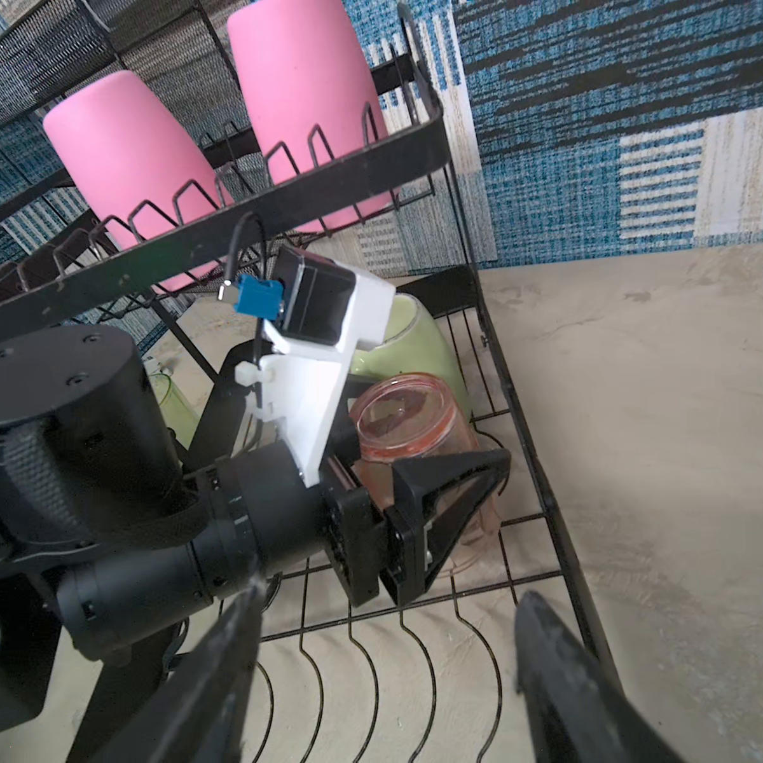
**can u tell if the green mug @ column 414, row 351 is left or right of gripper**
Right.

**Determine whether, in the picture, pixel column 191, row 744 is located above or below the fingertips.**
Below.

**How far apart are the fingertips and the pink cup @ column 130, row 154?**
0.264 meters.

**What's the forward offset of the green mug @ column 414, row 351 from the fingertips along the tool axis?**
0.208 meters.

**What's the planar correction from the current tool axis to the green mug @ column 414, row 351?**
Right: 0.016 meters; down: 0.028 meters.

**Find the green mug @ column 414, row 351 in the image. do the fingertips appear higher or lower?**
Lower.

